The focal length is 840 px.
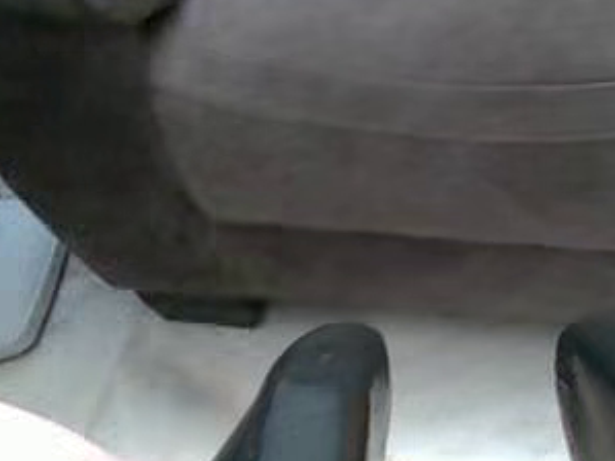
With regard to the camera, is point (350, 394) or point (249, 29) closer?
point (350, 394)

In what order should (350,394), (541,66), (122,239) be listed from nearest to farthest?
(350,394), (541,66), (122,239)

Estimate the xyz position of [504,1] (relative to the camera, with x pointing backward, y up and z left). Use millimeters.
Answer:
(-560, 157, -135)

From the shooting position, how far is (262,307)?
969 millimetres

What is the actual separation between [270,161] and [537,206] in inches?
8.27

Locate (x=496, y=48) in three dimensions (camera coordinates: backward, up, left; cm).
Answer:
(-56.0, 12.5, -12.9)

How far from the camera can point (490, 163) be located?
0.60 meters

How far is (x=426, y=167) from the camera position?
621mm

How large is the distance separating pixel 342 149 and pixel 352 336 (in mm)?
545

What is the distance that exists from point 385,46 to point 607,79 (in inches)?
6.08

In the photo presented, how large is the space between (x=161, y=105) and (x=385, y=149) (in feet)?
0.58

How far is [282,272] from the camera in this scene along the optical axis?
2.758 feet

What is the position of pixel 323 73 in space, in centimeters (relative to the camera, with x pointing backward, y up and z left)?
(-60.1, 11.3, -1.3)

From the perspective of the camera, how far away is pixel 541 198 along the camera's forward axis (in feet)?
2.01

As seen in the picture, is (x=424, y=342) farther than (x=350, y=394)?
Yes

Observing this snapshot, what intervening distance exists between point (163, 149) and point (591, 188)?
0.35 m

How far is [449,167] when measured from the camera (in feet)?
2.02

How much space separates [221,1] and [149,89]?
8.8 cm

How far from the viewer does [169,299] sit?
0.96 meters

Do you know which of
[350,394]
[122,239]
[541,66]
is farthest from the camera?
[122,239]

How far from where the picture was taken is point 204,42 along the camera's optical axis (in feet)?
2.04

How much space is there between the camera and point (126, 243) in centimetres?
86.5

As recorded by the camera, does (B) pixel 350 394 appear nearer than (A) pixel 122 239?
Yes
